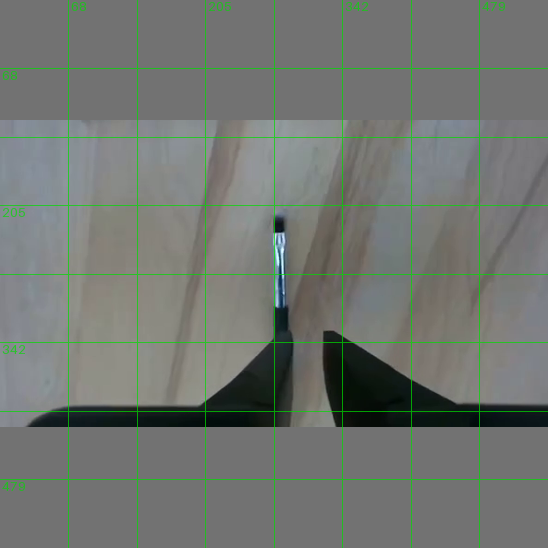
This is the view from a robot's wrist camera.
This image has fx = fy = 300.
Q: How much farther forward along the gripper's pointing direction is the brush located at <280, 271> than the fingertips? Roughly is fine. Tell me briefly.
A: 25 millimeters more.
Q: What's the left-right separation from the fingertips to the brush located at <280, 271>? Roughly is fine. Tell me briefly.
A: I'd say 8 millimeters left.
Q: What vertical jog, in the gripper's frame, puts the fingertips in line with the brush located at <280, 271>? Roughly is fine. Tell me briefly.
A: About 19 millimeters up.
